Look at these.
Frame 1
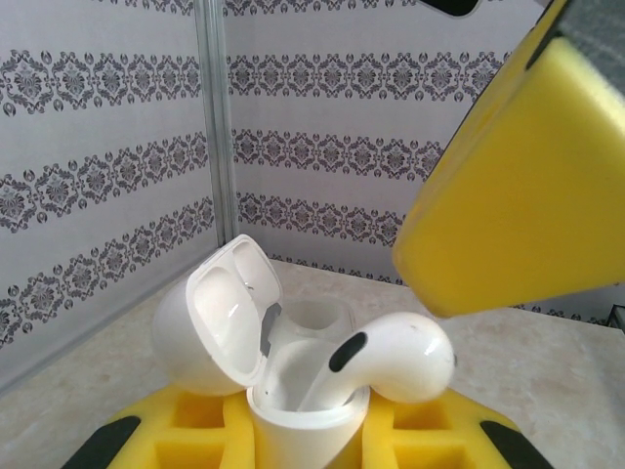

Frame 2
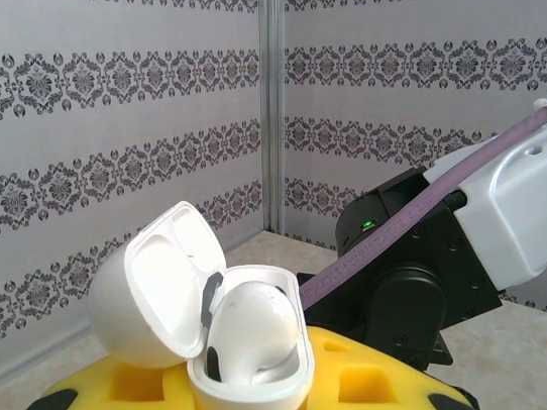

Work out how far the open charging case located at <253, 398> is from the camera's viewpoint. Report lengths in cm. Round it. Approximately 6 cm.
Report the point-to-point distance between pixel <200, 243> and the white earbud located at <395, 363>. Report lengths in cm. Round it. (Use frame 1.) 78 cm
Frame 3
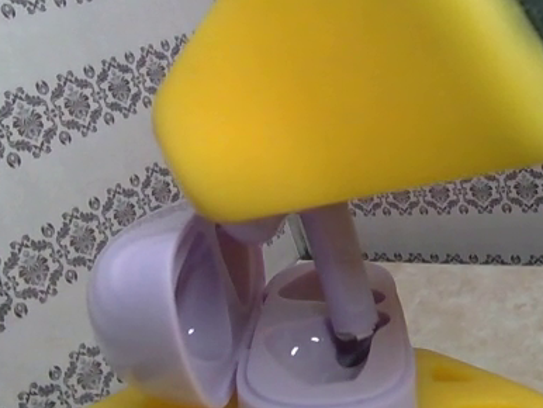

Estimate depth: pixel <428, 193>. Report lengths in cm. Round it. 76 cm.
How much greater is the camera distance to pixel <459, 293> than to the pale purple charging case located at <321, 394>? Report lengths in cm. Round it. 59 cm, approximately.
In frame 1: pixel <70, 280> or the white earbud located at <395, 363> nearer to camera That would be the white earbud located at <395, 363>.
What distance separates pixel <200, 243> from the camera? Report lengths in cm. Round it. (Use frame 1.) Roughly 80 cm.
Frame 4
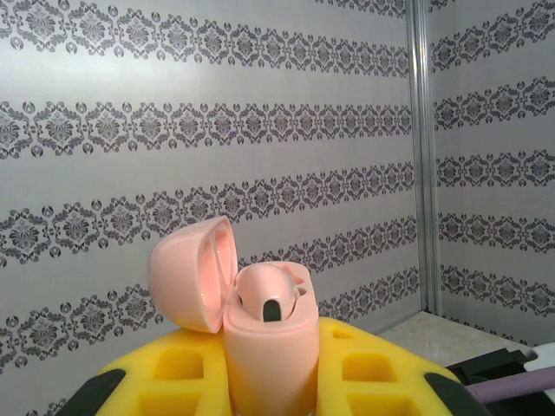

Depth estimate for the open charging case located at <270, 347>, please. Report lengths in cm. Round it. I'd say 6 cm.
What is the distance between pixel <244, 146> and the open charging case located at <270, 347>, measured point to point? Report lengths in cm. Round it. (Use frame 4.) 56 cm
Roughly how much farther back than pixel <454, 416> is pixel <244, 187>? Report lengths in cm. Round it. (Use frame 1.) Around 75 cm, I think.
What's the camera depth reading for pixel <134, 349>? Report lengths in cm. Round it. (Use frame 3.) Close to 6 cm.
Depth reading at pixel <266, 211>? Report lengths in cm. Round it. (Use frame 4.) Approximately 63 cm.
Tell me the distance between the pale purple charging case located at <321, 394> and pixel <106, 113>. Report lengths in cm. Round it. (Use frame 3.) About 63 cm, straight-line.
